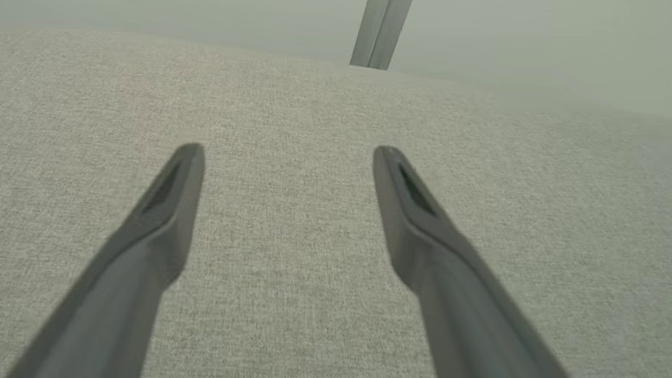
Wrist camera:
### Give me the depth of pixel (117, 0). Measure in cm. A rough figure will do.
That's 64 centimetres.

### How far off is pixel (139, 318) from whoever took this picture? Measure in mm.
70 millimetres, roughly.

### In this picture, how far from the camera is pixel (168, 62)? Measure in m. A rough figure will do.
Depth: 0.36 metres.

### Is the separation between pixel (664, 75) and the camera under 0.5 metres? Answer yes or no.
No

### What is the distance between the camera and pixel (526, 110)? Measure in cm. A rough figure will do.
45 centimetres or so.

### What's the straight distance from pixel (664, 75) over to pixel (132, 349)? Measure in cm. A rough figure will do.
approx 108 centimetres

